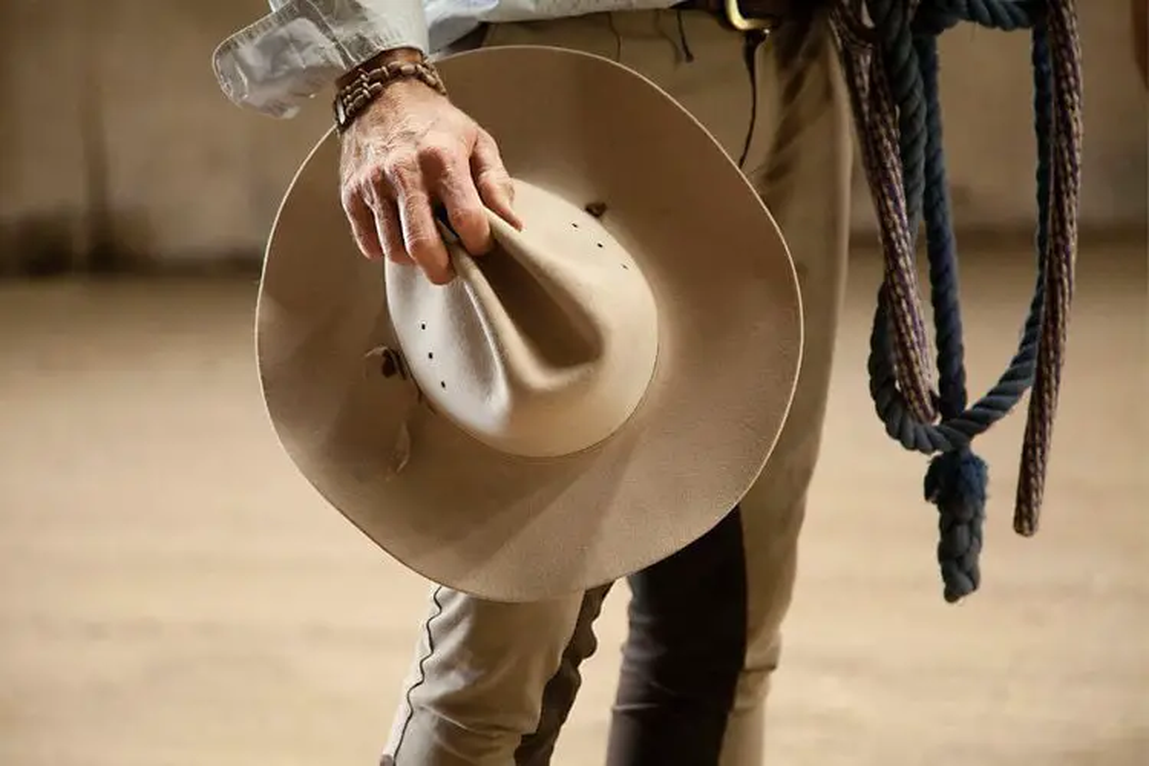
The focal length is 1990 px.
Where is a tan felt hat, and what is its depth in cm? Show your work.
Location: (541, 340)
Edges: (330, 501), (748, 184)
Size in the image = √((748 - 330)² + (501 - 184)²) = 525 px
Actual size ≈ 34.8 cm
Depth = focal length · actual size / size in the image = 1990 · 34.8 / 525 = 131.9 cm
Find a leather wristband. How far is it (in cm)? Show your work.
Location: (376, 85)
Edges: (333, 104), (431, 65)
Size in the image = √((431 - 333)² + (104 - 65)²) = 105 px
Actual size ≈ 6.6 cm
Depth = focal length · actual size / size in the image = 1990 · 6.6 / 105 = 125.1 cm
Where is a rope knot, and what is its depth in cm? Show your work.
Location: (958, 518)
Edges: (956, 449), (959, 599)
Size in the image = √((959 - 956)² + (599 - 449)²) = 150 px
Actual size ≈ 12.1 cm
Depth = focal length · actual size / size in the image = 1990 · 12.1 / 150 = 160.5 cm
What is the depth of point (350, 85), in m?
1.244
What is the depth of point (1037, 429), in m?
1.578
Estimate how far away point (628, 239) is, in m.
1.330
